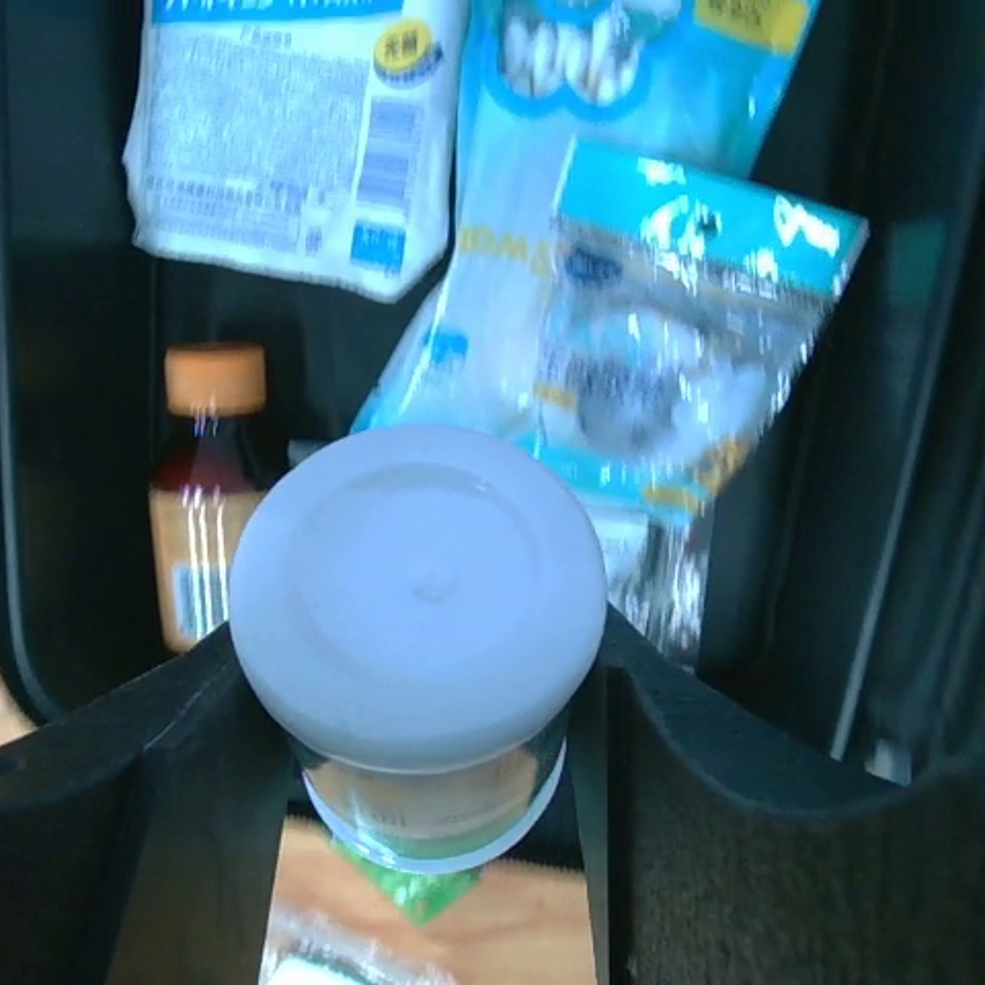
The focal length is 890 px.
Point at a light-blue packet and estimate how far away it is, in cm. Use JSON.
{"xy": [704, 261], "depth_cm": 23.1}
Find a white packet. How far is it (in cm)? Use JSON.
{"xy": [288, 154], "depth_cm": 24.3}
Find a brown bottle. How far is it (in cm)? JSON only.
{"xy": [214, 374], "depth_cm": 25.0}
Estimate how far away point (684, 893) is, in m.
0.065
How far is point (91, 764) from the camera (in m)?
0.075
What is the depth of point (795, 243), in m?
0.228
